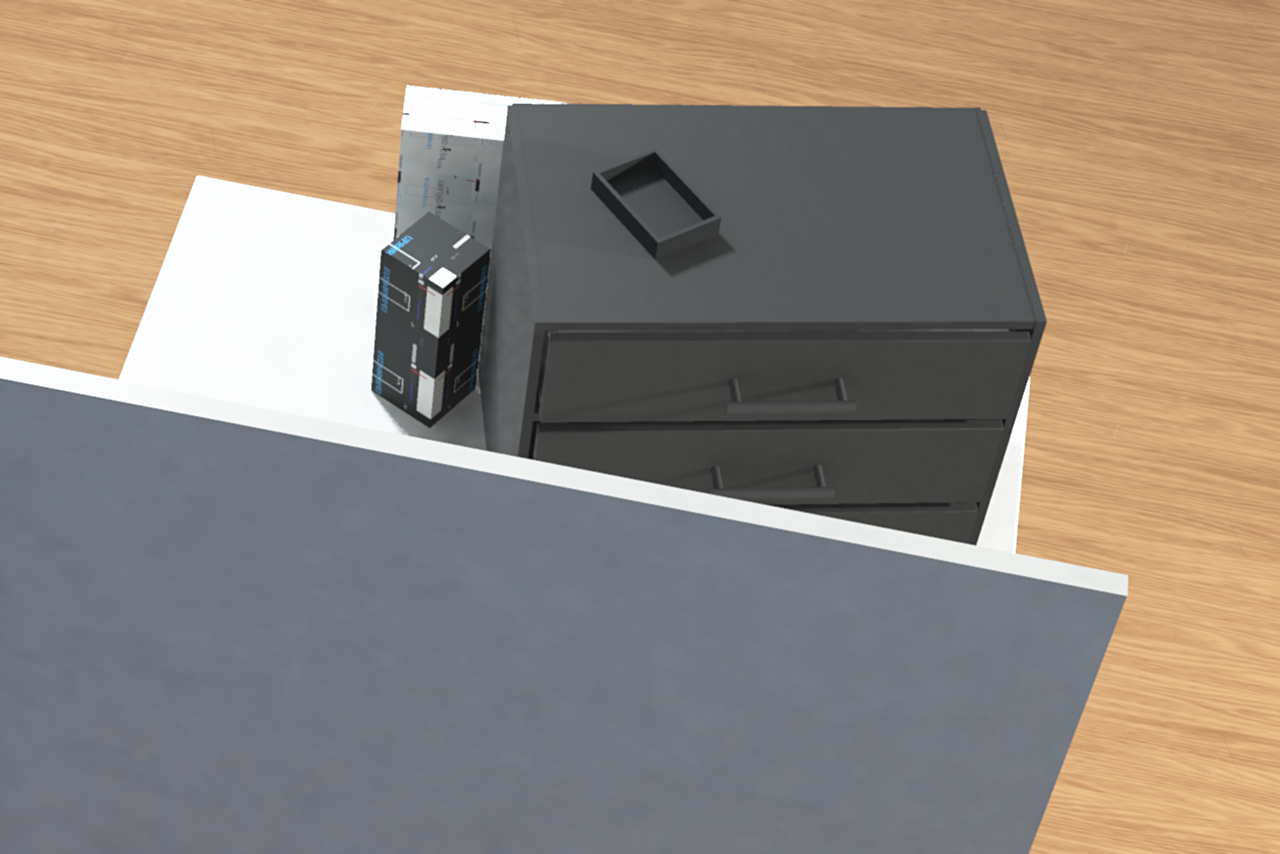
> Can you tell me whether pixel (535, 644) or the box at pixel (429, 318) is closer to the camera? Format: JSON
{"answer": "pixel (535, 644)"}
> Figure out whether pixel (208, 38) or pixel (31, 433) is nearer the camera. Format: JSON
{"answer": "pixel (31, 433)"}
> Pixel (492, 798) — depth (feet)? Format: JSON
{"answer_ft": 8.0}
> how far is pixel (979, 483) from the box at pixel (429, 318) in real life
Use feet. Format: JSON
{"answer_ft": 1.7}
